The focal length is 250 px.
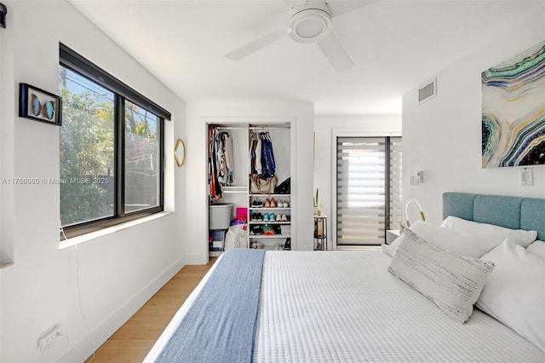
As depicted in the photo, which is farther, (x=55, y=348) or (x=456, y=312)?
(x=55, y=348)

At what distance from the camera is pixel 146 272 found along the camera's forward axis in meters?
2.54

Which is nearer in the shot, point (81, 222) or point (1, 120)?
point (1, 120)

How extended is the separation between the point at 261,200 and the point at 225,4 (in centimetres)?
287

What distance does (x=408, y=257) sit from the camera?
4.91ft

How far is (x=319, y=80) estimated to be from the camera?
2.77 m

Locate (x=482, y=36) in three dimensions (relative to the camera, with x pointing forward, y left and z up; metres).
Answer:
(1.90, -1.59, 1.10)

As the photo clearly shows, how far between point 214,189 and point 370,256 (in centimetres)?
248

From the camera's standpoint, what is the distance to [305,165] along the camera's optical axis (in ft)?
11.9

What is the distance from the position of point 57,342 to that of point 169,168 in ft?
6.83

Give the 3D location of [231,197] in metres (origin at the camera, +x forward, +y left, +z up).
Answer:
(4.17, 0.68, -0.26)

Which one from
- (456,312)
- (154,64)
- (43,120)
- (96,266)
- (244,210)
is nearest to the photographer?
(456,312)

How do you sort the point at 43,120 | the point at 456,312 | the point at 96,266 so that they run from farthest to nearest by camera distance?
the point at 96,266 > the point at 43,120 > the point at 456,312

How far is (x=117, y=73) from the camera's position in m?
2.10

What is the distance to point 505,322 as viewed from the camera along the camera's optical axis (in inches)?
41.8

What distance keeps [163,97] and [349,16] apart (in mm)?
2208

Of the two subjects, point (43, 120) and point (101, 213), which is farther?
point (101, 213)

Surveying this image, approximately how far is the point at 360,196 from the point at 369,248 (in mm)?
911

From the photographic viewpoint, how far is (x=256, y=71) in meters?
2.52

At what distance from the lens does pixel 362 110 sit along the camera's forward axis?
13.1 ft

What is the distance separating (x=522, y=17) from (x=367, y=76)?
3.86 feet

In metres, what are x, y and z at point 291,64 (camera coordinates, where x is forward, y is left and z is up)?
(2.37, -0.18, 1.10)

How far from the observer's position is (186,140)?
3.61 metres
